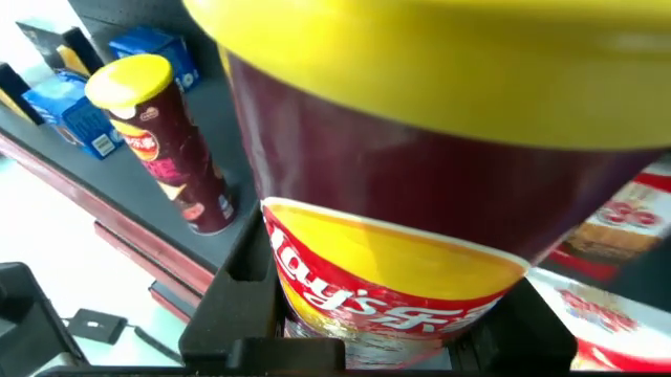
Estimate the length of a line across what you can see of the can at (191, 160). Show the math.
True size ≈ 21.4 cm
Endpoints: (114, 62), (234, 214)
Size in pixels = √((234 - 114)² + (214 - 62)²) = 194 px
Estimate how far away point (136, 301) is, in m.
1.326
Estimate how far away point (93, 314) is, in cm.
129.2
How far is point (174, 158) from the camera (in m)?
0.314
